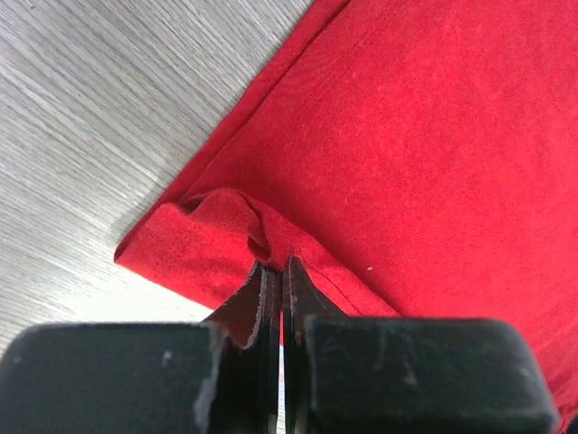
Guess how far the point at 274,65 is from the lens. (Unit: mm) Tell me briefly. Looking through the camera, the point at 274,65 is about 173 mm away.
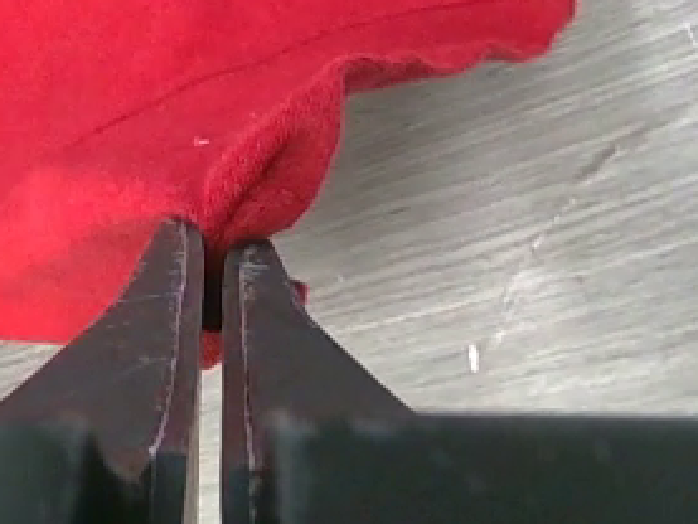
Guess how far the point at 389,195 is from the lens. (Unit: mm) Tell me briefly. Looking through the camera, the point at 389,195 is about 351 mm away.
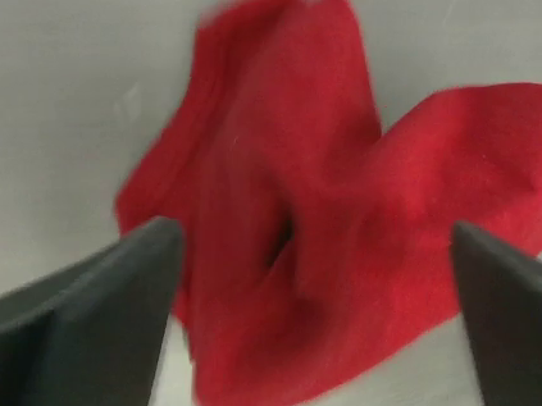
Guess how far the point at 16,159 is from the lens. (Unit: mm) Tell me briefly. Looking through the camera, the point at 16,159 is about 318 mm away.
